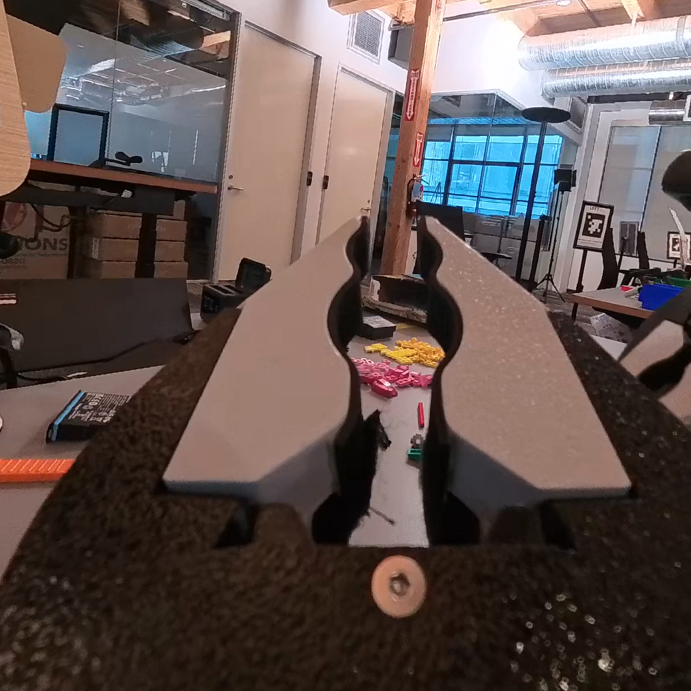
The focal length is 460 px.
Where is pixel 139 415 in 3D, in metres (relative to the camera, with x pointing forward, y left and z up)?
(0.080, 0.032, -0.010)

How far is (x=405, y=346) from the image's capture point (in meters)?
0.65

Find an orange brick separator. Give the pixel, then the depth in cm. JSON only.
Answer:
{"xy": [6, 466], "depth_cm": 30.4}

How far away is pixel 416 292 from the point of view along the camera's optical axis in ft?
2.82

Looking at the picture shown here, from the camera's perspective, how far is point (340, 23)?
4.43m

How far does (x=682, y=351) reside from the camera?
245mm

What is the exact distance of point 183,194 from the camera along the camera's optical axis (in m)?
1.83

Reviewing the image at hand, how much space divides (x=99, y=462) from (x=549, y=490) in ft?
0.21

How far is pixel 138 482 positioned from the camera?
0.07 meters

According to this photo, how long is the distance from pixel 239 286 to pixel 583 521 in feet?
2.13

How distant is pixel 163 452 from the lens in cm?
7.4

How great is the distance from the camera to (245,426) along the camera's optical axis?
7.6 centimetres

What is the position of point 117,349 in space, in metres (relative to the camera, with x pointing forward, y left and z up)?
(0.555, 0.250, 0.003)

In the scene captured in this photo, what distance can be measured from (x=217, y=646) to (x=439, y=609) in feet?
0.07
